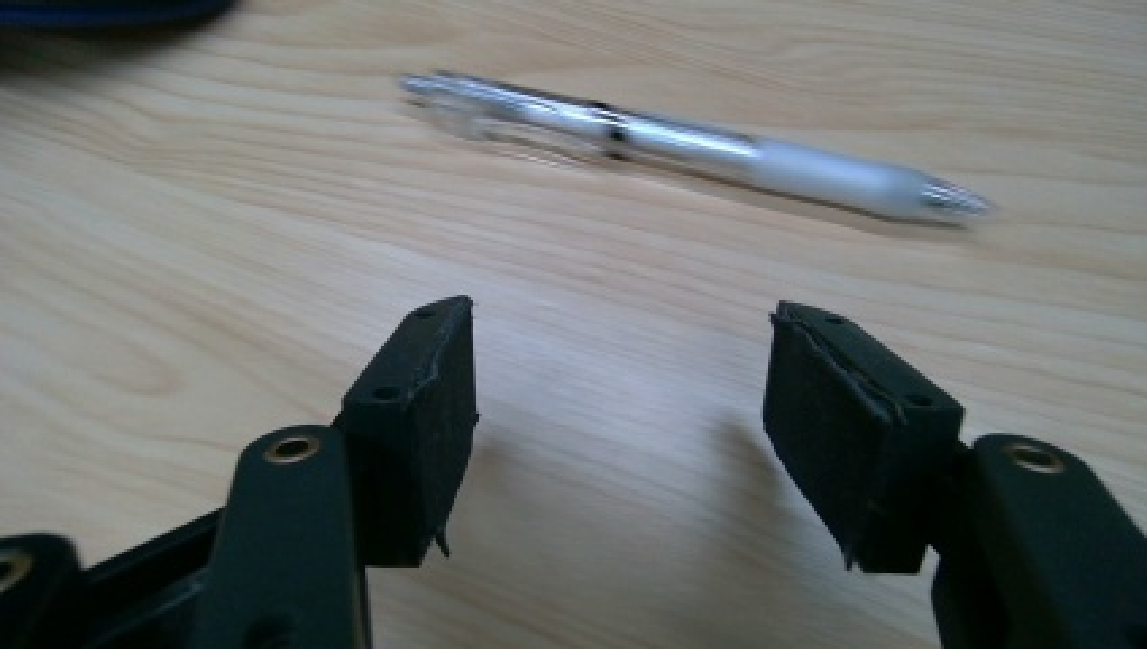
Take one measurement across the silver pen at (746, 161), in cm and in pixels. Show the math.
Actual size: about 14.4 cm
Edge pixels: (415, 96), (988, 210)
Size in pixels = sqrt((988 - 415)^2 + (210 - 96)^2) = 584 px
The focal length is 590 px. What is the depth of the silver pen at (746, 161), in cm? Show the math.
Depth = focal length * actual size / size in pixels = 590 * 14.4 / 584 = 14.5 cm
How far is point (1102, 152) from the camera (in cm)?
15.0
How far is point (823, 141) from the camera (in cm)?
15.4
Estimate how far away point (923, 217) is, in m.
0.140
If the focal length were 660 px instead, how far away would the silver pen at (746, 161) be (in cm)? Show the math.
Depth = focal length * actual size / size in pixels = 660 * 14.4 / 584 = 16.3 cm
